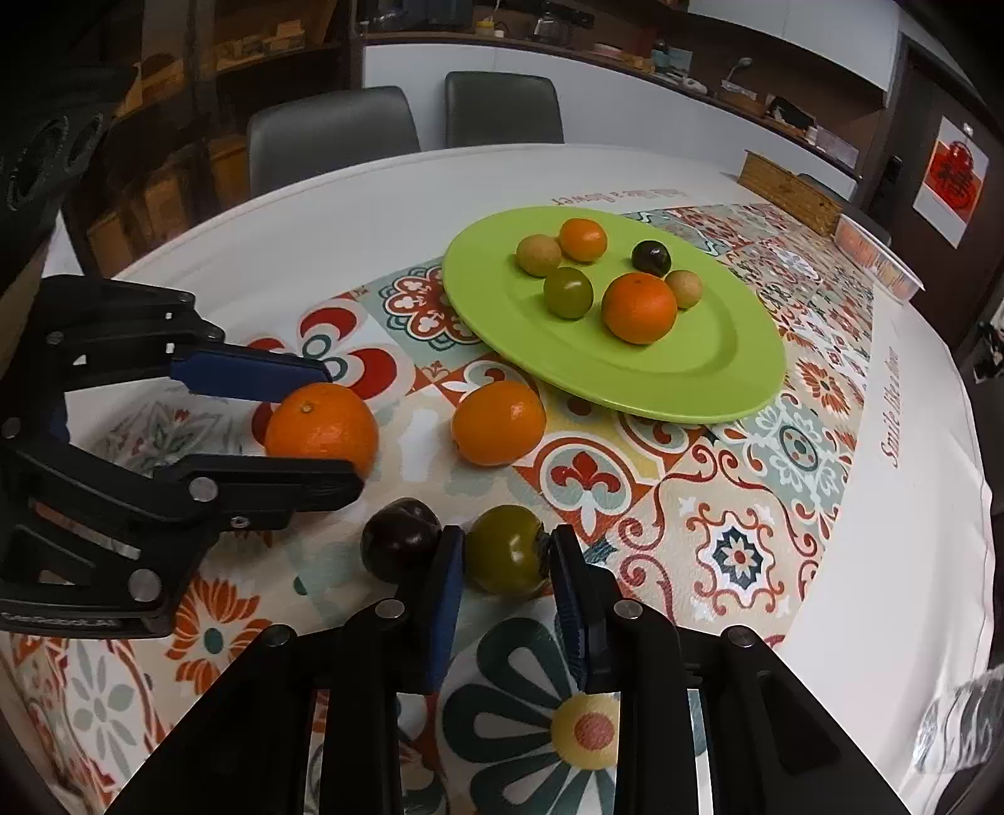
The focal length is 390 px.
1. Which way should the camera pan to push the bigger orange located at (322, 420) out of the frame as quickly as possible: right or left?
Right.
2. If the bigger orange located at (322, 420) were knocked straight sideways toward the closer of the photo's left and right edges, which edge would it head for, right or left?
Left.
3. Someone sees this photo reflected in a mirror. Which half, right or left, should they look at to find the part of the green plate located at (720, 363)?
Left.
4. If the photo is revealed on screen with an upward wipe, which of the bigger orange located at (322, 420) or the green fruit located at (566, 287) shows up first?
The bigger orange.
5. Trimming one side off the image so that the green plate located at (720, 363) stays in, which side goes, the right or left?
Left.
